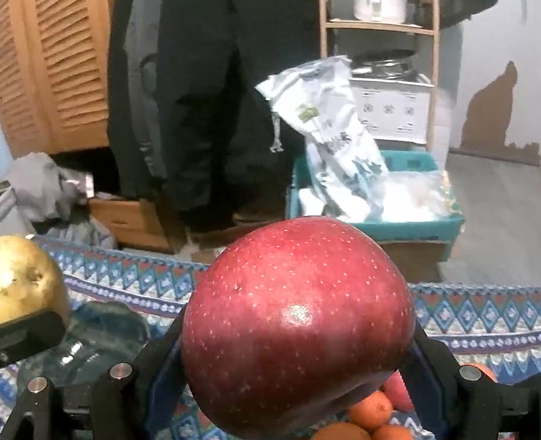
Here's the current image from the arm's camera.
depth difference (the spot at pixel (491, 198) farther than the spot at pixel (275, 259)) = 108 centimetres
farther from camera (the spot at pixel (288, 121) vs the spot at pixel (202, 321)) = the spot at pixel (288, 121)
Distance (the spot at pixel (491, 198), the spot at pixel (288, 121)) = 113 centimetres
